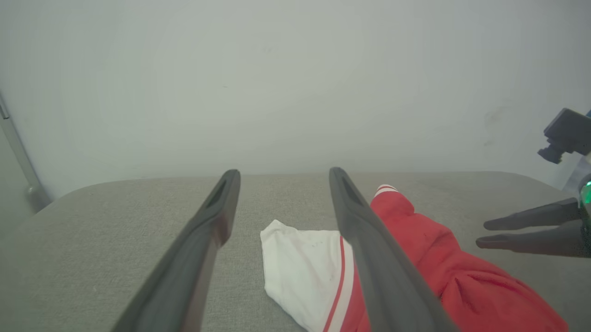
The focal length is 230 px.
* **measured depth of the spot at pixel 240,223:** 33 cm.
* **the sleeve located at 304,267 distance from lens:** 26 cm.
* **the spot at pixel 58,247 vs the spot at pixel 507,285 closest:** The spot at pixel 507,285.
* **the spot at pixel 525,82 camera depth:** 67 cm.
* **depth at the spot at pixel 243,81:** 57 cm.
